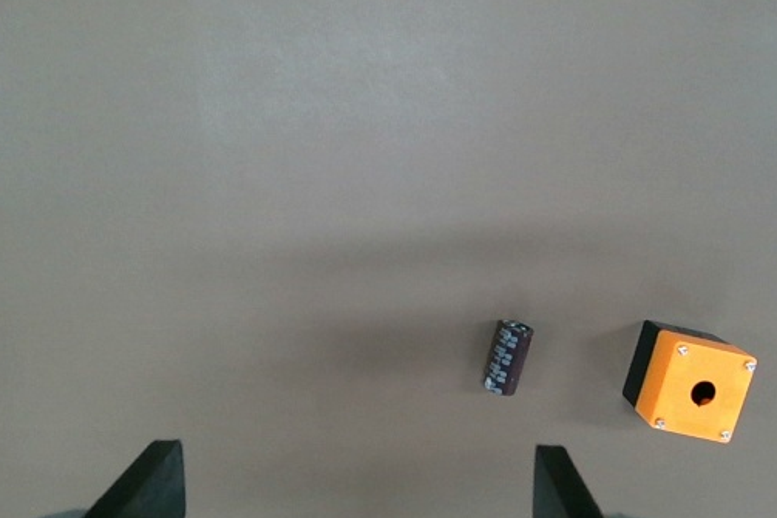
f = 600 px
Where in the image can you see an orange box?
(689, 385)
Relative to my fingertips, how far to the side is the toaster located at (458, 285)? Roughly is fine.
I can't tell, because I don't see any toaster.
